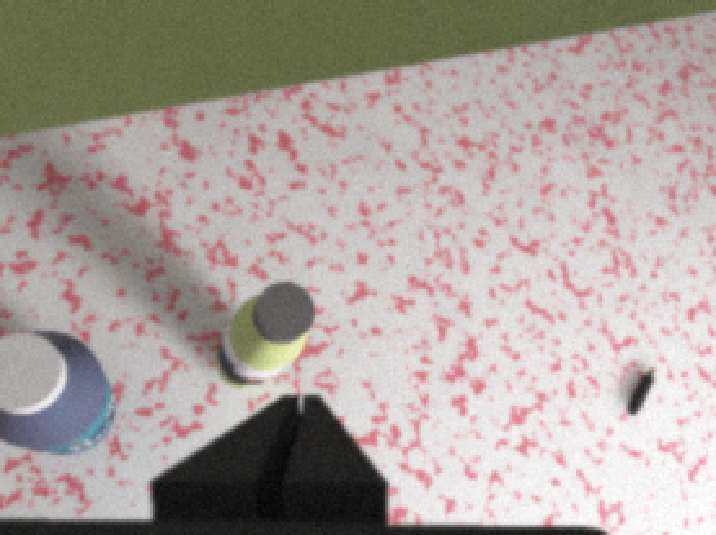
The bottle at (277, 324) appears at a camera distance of eleven inches.
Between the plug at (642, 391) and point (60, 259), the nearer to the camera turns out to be point (60, 259).
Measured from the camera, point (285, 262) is seventeen inches away.
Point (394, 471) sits sixteen inches from the camera.
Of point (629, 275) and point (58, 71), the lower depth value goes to point (629, 275).
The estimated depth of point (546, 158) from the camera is twenty-two inches.
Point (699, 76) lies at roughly twenty-seven inches from the camera.
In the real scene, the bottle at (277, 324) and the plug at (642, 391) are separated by fourteen inches, point to point.
